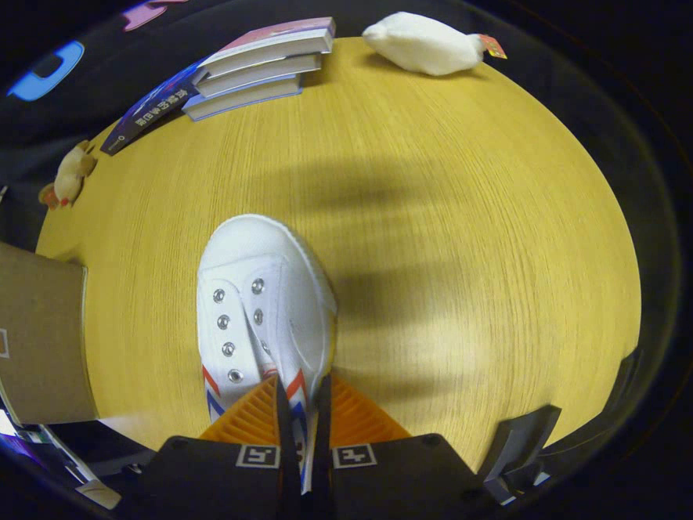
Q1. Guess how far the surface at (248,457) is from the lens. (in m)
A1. Depth: 0.051 meters.

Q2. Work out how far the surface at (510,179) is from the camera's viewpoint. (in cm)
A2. It's about 17.8 centimeters away.

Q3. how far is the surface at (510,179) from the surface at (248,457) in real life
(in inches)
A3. The distance is about 10.3 inches.

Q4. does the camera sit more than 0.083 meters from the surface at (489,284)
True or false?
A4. True.

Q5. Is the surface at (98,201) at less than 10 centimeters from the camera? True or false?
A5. False.

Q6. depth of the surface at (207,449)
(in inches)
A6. Estimated at 2.0 inches.

